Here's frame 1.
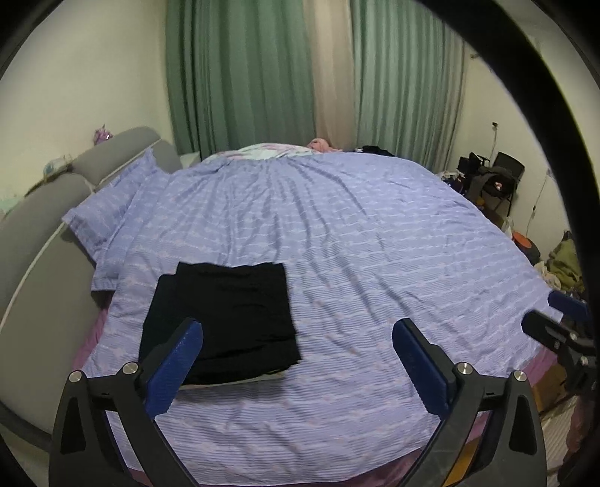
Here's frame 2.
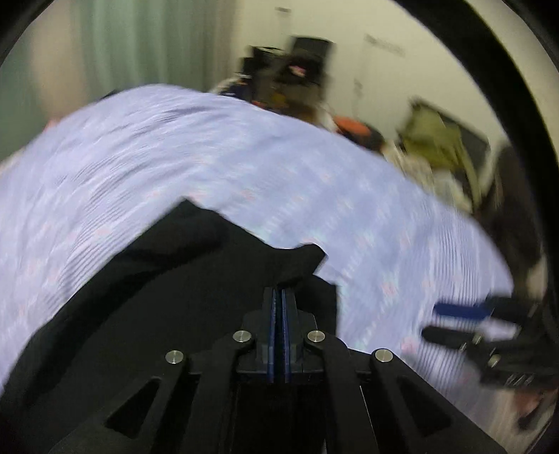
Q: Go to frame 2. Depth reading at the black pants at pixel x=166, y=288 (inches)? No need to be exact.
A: 7 inches
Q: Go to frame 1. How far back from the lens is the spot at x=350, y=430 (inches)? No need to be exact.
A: 14 inches
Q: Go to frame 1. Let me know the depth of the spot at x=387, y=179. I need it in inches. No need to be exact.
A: 48 inches
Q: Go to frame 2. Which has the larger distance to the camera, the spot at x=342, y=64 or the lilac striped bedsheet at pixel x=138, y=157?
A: the spot at x=342, y=64
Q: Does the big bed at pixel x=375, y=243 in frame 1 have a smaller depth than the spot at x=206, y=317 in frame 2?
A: no
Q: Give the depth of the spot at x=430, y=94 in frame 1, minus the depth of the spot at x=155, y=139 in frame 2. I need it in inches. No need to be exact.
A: 57 inches
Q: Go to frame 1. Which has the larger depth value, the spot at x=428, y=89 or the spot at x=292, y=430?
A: the spot at x=428, y=89
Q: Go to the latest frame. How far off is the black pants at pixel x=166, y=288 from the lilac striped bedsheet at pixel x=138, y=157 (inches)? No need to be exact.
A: 12 inches
